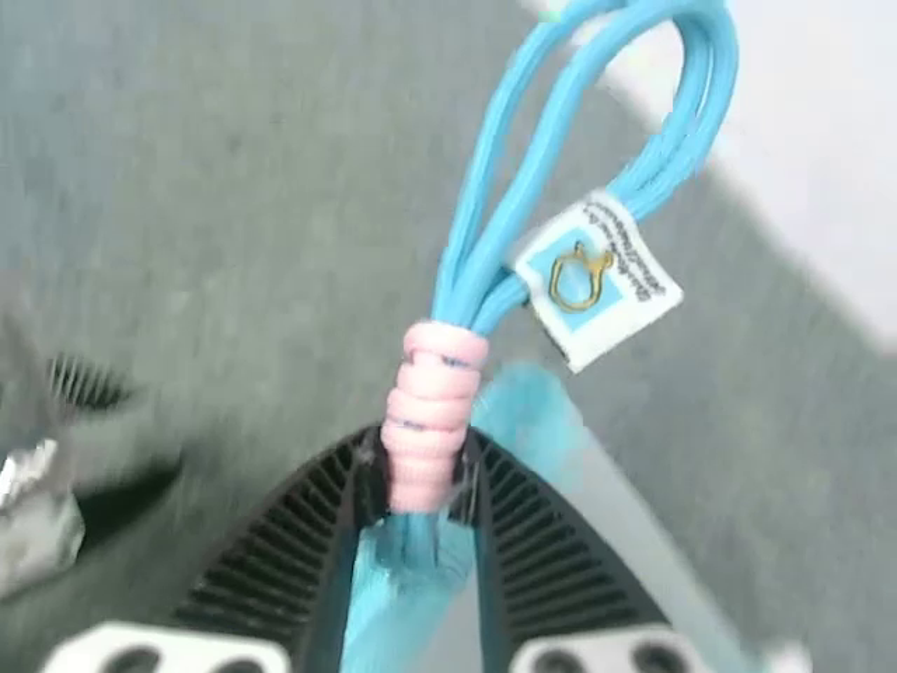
the pink wrap near (428, 407) length: 3.8 cm.
the pink wrap near (428, 407) span across: 1.7 cm.
the small square tag near (594, 281) camera distance: 12.4 cm.
the pink wrap near (428, 407) depth (from camera): 12.2 cm.
